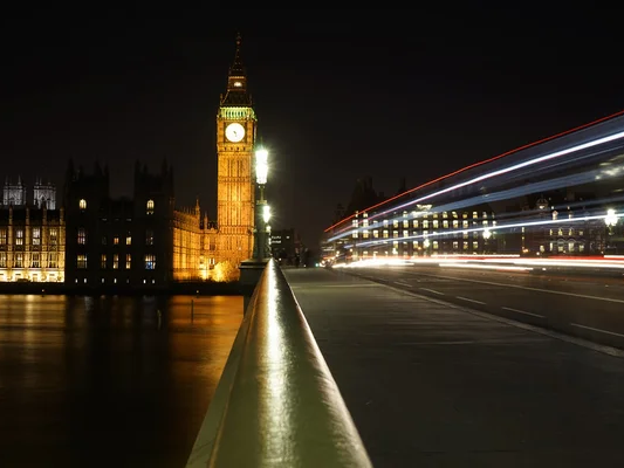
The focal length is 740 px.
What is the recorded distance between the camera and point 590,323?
49.5ft

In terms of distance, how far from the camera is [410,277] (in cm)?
3993

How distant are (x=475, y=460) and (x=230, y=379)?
5.27 ft

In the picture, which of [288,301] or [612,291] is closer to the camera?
[288,301]

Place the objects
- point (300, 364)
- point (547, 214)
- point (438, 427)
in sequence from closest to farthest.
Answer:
point (300, 364) < point (438, 427) < point (547, 214)

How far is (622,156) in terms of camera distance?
34.4 m

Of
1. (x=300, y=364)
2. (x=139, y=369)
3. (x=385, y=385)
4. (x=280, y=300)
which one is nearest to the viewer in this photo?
(x=300, y=364)

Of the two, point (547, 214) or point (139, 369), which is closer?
point (547, 214)

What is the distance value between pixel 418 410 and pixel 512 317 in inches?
428

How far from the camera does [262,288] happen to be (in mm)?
13332

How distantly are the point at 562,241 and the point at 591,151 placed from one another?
33913 millimetres

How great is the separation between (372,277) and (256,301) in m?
29.8

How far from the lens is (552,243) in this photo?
7541cm

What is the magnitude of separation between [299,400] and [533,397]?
4512mm

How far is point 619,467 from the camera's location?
4437 mm

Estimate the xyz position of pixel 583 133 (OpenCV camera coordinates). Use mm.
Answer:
(13574, -5001, 37148)

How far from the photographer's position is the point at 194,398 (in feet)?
211

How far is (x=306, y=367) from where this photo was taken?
3.61 m

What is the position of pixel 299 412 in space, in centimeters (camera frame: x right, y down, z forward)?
(-4, 62, 258)

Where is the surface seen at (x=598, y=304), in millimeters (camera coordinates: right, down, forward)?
(7711, 1905, 19984)

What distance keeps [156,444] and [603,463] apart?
50.4m

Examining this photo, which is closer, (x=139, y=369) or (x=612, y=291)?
(x=612, y=291)

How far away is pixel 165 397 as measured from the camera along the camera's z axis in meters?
64.9
